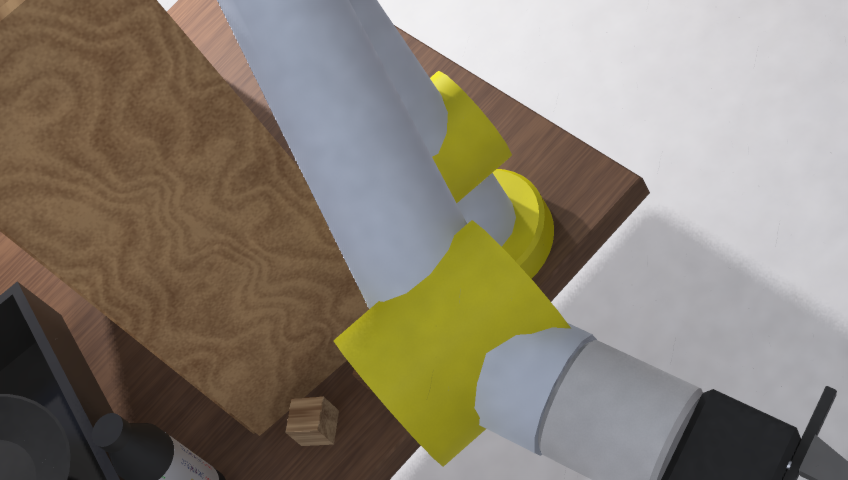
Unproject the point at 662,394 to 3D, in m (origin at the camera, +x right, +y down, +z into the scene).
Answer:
(0.123, 0.080, 0.703)

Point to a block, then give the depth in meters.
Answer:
(312, 421), 1.195 meters

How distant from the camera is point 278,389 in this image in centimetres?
122.6

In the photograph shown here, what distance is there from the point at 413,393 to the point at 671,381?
0.446 ft

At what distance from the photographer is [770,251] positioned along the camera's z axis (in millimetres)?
1866

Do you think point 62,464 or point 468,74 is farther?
point 468,74

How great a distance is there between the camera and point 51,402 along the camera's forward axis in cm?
136.8

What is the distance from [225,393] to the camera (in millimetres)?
1189

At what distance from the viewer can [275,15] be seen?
0.80m

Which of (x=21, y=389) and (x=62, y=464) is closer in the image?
(x=62, y=464)

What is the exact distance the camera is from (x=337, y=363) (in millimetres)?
1250

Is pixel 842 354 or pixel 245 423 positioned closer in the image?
pixel 245 423

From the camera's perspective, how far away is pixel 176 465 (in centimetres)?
116.4

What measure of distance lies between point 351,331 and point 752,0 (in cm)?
151.1

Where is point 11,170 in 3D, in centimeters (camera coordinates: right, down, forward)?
(-28.3, -4.8, 93.2)

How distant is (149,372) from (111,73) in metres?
0.48

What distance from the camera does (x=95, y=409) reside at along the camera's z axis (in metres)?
1.28

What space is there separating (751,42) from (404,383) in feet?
4.84
